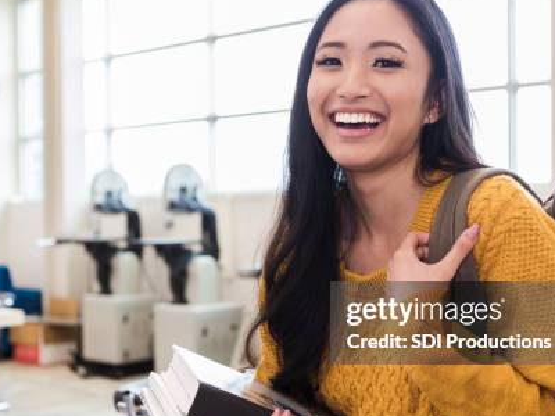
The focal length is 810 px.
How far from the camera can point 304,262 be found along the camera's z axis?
1247 millimetres

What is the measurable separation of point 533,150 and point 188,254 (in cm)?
267

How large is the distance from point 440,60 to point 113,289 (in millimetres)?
6028

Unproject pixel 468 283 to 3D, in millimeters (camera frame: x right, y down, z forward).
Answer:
(231, 92, 986)

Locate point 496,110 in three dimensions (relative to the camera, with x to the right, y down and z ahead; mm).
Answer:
(1450, -649, 5430)

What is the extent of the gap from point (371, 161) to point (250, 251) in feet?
18.5

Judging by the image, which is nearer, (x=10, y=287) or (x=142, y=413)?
(x=142, y=413)

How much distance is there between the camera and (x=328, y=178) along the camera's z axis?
4.29 ft

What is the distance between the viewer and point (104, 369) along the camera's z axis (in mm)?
6724

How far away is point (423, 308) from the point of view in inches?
38.0

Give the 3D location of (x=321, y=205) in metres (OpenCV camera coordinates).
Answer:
(0.07, 0.00, 1.29)

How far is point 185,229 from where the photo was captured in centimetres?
688

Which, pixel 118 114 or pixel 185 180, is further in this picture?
pixel 118 114

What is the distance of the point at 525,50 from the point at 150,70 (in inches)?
144

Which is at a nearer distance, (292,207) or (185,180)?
(292,207)

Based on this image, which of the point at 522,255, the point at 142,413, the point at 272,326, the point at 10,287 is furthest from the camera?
the point at 10,287

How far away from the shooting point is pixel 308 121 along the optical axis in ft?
4.22

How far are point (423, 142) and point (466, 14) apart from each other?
4.68 m

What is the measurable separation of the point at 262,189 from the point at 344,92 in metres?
5.53

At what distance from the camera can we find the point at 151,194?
7518mm

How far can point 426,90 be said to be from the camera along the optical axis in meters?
1.13

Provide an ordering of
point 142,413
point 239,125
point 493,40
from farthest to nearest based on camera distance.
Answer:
point 239,125 > point 493,40 > point 142,413

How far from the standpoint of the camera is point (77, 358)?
7025mm
